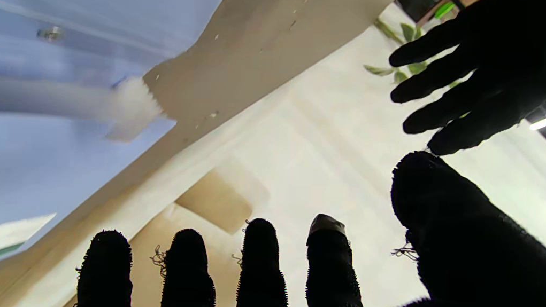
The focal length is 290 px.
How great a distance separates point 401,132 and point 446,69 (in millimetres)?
540

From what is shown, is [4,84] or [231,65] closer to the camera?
[4,84]

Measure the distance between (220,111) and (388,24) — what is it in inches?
27.60

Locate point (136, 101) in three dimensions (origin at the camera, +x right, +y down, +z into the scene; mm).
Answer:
(-106, -40, 222)

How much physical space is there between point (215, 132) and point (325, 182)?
25.1 centimetres

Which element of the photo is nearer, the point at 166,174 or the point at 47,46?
the point at 47,46

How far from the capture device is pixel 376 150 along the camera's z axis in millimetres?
703

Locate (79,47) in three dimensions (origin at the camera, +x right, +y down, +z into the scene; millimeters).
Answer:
(-111, -61, 161)

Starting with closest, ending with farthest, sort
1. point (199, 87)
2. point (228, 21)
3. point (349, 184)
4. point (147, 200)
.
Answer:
point (228, 21), point (199, 87), point (147, 200), point (349, 184)

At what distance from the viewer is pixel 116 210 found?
0.480 meters

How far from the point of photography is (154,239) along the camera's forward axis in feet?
1.606

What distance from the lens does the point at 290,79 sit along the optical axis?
26.85 inches

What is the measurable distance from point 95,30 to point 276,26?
251 mm

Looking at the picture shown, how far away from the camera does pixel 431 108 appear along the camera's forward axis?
0.239 meters

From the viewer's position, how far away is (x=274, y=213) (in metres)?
0.556

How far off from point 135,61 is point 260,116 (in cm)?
43.1

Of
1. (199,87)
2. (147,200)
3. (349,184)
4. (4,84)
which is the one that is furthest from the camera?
(349,184)

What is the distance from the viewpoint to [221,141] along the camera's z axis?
57.8cm

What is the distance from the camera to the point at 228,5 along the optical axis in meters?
0.247

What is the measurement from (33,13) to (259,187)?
0.467m

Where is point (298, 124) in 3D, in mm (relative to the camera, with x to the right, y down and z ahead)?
(56, -66, 660)

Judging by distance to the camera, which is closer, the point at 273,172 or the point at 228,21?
the point at 228,21

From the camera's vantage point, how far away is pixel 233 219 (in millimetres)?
530
